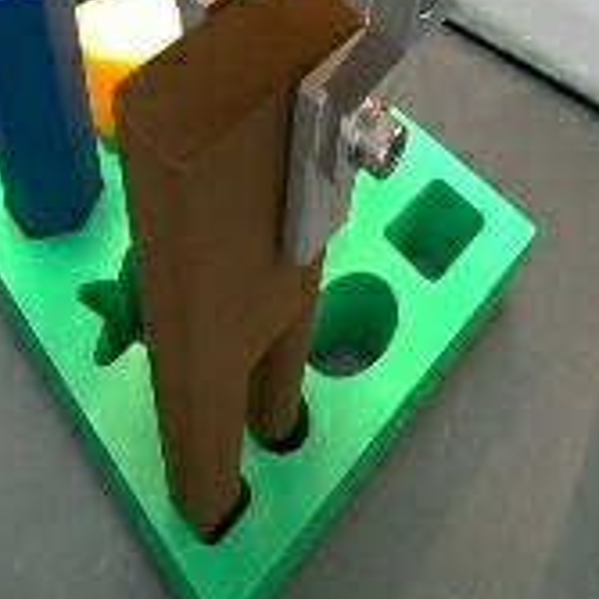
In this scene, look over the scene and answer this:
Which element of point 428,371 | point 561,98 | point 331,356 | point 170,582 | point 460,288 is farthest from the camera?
point 561,98

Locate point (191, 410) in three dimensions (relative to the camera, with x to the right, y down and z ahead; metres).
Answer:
(-0.032, 0.025, 0.163)

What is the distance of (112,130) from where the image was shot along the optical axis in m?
0.299

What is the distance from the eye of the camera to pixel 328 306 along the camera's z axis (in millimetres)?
297

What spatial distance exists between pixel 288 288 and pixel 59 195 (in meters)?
0.154

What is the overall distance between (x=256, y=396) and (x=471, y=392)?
15.2cm

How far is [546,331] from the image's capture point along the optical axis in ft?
1.155

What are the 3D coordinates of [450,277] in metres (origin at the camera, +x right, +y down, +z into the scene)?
(0.076, -0.008, 0.296)

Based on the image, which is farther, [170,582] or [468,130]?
[468,130]

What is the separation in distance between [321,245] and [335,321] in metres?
0.160

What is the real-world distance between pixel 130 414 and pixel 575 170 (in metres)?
0.342

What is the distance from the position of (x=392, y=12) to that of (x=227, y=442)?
12.0cm

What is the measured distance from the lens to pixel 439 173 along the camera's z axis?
330 millimetres

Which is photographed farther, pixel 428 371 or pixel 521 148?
pixel 521 148

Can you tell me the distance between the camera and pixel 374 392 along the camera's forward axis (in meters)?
0.260

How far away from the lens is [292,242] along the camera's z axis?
14.5 centimetres

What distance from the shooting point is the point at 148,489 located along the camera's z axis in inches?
8.84

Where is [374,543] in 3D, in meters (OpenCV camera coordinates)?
(0.036, 0.089, 0.279)

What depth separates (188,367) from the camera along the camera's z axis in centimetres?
15.0

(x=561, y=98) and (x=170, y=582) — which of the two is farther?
(x=561, y=98)

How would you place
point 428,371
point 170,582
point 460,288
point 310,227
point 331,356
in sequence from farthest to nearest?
point 331,356 > point 460,288 > point 428,371 > point 170,582 > point 310,227

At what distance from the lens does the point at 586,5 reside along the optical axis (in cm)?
6.5

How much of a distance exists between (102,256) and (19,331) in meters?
0.060
